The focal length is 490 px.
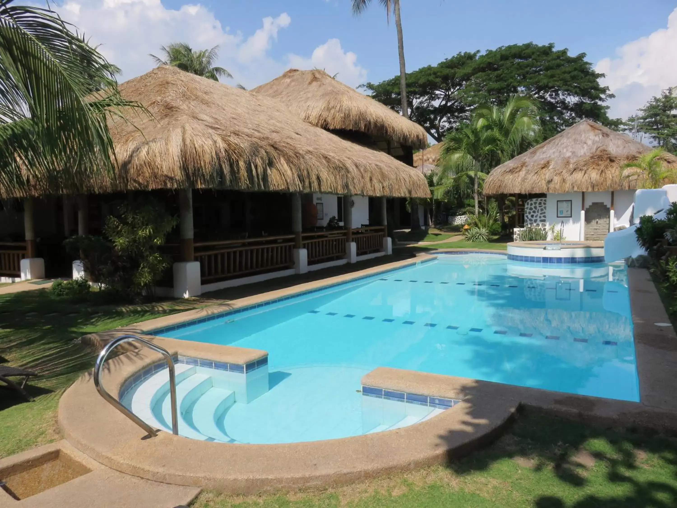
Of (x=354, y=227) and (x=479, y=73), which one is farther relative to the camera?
(x=479, y=73)

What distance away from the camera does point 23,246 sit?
1091 cm

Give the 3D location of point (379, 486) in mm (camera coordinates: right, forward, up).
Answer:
(214, 2557, -1208)

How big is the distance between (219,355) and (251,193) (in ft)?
30.6

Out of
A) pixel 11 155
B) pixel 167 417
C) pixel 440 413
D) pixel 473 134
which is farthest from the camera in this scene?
pixel 473 134

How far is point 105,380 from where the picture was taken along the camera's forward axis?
410cm

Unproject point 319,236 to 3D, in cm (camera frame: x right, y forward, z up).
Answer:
(-48, 1277, 45)

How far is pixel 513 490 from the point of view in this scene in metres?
2.48

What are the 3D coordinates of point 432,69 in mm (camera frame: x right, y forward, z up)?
(5933, 30953, 11617)

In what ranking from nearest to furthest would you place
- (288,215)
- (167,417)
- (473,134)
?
(167,417) < (288,215) < (473,134)

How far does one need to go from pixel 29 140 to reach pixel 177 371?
2.76 meters

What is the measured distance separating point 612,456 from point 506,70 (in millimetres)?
29907

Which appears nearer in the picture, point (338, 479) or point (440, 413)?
point (338, 479)

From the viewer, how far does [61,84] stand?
4441mm

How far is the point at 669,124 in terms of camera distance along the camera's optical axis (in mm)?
39844

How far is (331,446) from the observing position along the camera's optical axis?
9.42 ft

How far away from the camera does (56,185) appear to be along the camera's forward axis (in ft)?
21.7

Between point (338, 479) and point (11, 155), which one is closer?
point (338, 479)

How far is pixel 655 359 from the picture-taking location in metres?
4.53

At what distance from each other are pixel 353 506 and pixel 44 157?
14.9ft

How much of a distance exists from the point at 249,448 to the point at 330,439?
54 centimetres

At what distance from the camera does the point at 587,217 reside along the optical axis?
1808 cm

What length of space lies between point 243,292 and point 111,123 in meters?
3.87
